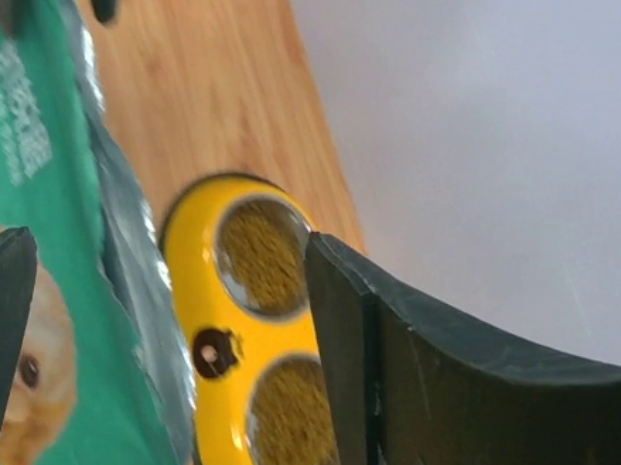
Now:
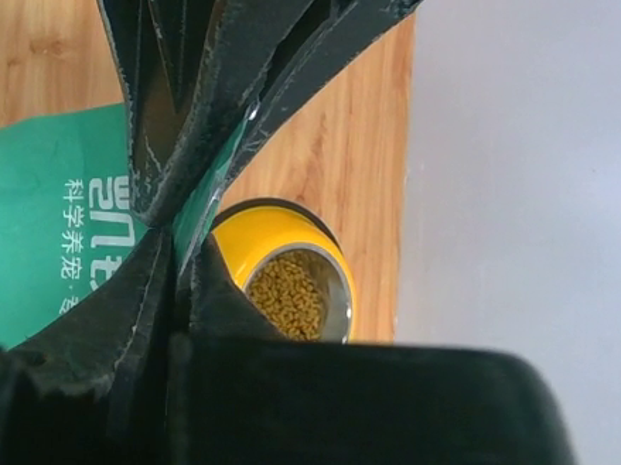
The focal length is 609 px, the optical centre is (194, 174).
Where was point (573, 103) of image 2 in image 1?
[418, 17]
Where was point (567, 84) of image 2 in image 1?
[409, 5]
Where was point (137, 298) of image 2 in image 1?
on the gripper
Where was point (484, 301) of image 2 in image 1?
[422, 197]
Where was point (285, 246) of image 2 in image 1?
[238, 200]
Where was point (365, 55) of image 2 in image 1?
[260, 47]
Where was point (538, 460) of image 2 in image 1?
on the gripper
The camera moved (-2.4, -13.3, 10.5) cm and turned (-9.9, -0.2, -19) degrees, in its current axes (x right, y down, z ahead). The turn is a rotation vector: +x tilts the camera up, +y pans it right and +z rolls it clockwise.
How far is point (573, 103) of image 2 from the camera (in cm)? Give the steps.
Match in image 1: (418, 17)
Lens distortion: small
Corrected for the turn = (418, 17) rotated by (9.9, 0.2, 19) degrees = (491, -11)
Disparity in y = -11 - 103 = -114 px
Pixels from centre = -11 - 174 = -185 px
Depth = (focal length * move down - pixels from centre * move ahead) / disparity = (609 * (-13.3) - (-185) * 10.5) / (-114) = (-8099.7 - (-1942.5)) / (-114) = -6157.2 / (-114) = 54.0 cm
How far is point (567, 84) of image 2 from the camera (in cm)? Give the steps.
Match in image 1: (409, 5)
Lens distortion: small
Corrected for the turn = (409, 5) rotated by (9.9, 0.2, 19) degrees = (487, -27)
Disparity in y = -27 - 84 = -111 px
Pixels from centre = -27 - 174 = -201 px
Depth = (focal length * move down - pixels from centre * move ahead) / disparity = (609 * (-13.3) - (-201) * 10.5) / (-111) = (-8099.7 - (-2110.5)) / (-111) = -5989.2 / (-111) = 54.0 cm
